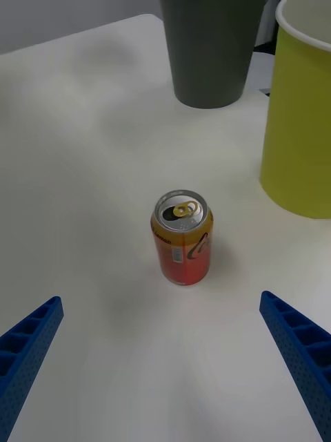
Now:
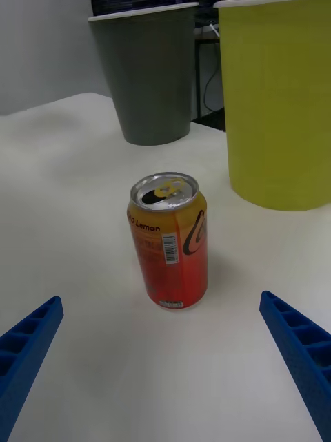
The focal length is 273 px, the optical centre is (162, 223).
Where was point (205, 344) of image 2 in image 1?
[193, 317]
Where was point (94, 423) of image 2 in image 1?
[108, 349]
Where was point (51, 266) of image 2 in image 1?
[93, 225]
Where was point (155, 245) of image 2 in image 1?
[166, 250]
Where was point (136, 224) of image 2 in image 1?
[155, 233]
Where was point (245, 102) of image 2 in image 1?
[284, 116]
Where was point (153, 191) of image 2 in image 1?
[173, 208]
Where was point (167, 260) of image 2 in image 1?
[174, 260]
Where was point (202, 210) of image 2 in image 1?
[206, 233]
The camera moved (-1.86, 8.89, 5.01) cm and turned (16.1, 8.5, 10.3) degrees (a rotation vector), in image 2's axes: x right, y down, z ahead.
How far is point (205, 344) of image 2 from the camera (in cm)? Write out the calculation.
In image 1: (193, 317)
Lens distortion: small
Corrected for the turn = (193, 317) rotated by (-16.1, -8.5, -10.3) degrees = (180, 408)
Disparity in y = 408 - 344 = 64 px
Pixels from centre = 408 - 223 = 185 px
Depth = (focal length * move down - pixels from centre * move ahead) / disparity = (273 * 8.89 - 185 * 5.01) / 64 = (2426.97 - 926.85) / 64 = 1500.12 / 64 = 23.4 cm
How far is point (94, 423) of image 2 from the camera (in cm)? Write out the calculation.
In image 1: (108, 349)
Lens distortion: too large to triangulate
Depth by eye ≈ 19.7 cm
